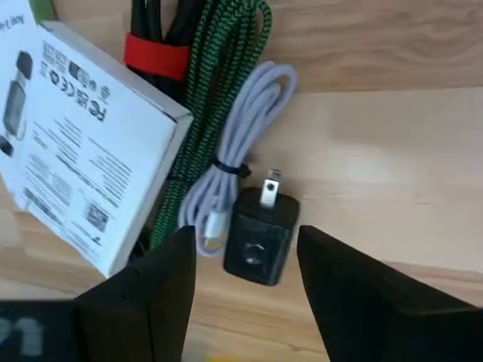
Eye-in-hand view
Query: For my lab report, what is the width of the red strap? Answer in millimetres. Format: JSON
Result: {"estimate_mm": 13}
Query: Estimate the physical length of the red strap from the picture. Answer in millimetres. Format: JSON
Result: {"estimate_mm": 29}
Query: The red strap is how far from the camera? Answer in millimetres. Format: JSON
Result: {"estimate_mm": 147}
